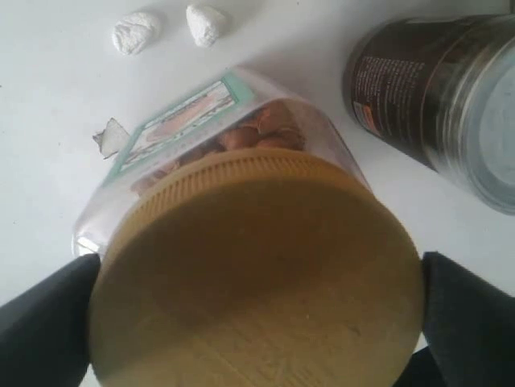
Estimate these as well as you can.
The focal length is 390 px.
[INFO] three-part TCP move to the jar near x=250, y=267: left by 0.3 cm, up by 2.2 cm, back by 2.5 cm
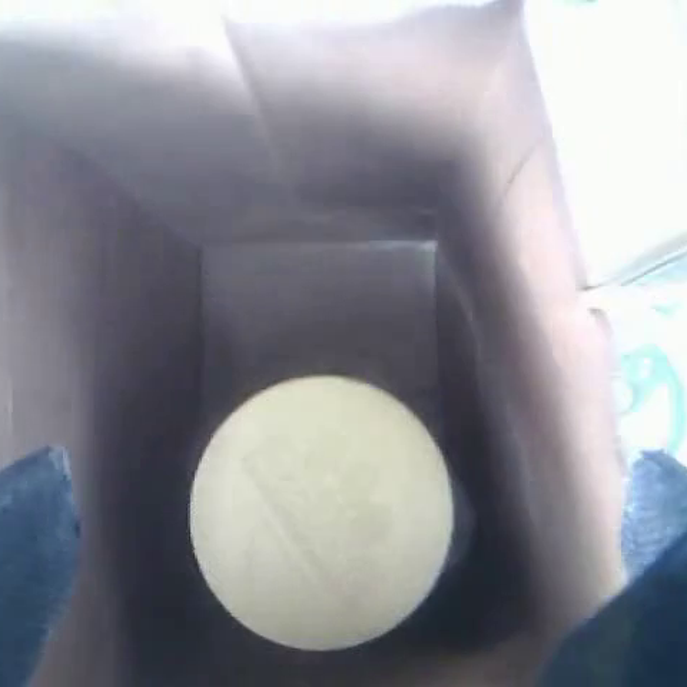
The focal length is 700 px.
[INFO] three-part TCP move to the olive-lidded jar near x=319, y=508: left by 1.0 cm, down by 8.1 cm, forward by 10.8 cm
